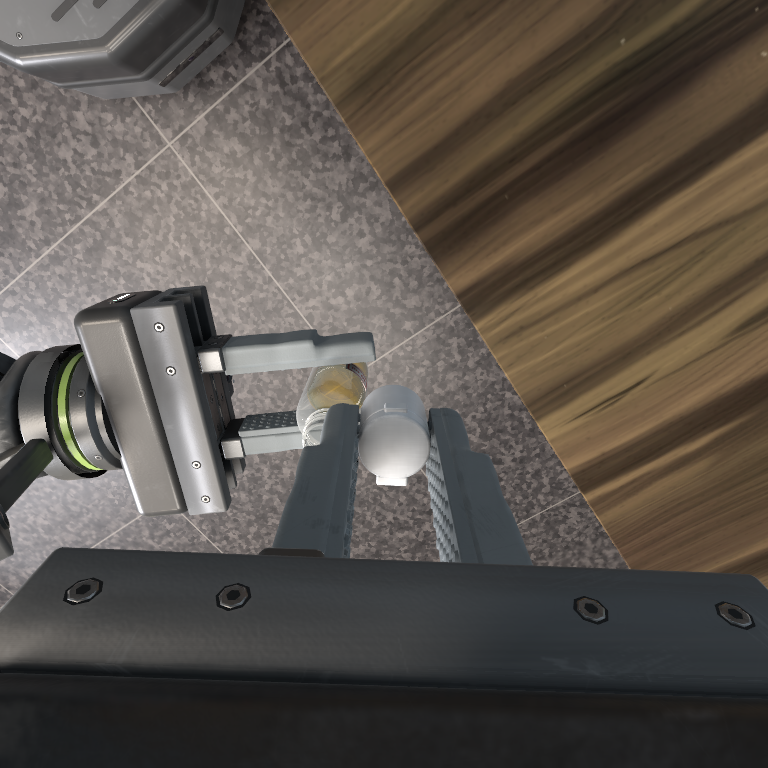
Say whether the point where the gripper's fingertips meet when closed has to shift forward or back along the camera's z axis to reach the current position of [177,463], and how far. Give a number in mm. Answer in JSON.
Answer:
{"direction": "forward", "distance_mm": 74}

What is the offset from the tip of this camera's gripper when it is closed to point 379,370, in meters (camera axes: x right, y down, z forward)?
(-0.014, -0.048, 0.949)

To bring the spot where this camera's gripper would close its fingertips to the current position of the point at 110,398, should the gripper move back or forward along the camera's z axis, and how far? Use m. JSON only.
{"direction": "forward", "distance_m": 0.058}

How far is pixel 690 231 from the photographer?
0.279 metres

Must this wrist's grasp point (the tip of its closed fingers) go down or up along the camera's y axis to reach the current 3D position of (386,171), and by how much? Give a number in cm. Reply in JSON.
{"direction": "up", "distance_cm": 13.6}

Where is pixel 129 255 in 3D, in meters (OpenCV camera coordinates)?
(-0.544, -0.275, 1.014)

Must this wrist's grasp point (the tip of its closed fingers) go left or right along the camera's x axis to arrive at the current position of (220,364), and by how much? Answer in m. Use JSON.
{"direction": "left", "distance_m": 0.082}

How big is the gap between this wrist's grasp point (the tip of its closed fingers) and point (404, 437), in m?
0.019

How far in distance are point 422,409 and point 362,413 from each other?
20 millimetres

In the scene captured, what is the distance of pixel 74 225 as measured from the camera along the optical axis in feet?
3.253

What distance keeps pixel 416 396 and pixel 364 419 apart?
23mm

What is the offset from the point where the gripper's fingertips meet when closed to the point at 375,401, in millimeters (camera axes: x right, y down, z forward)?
(-6, -11, -8)

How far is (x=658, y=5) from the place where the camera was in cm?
23.9

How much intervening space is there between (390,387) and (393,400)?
1.1cm

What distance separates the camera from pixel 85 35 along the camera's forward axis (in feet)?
2.137

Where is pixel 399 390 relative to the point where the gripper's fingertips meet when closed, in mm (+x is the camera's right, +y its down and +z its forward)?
(2, -14, -4)

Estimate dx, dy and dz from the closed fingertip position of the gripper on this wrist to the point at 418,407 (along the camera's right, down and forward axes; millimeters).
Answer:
(8, -9, -9)

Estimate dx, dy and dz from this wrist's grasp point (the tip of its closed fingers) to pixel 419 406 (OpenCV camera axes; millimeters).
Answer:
(9, -9, -7)

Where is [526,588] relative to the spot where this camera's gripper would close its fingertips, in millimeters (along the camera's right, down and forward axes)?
(18, 14, -93)

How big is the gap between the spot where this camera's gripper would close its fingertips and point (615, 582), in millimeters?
97
